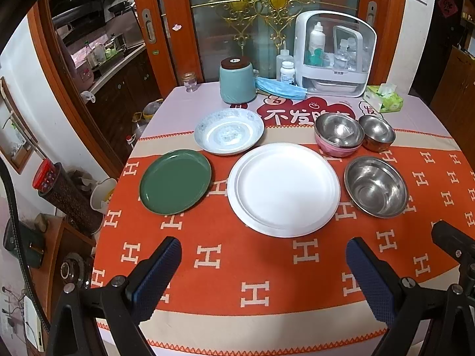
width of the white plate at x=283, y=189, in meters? 0.226 m
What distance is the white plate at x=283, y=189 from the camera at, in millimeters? 406 mm
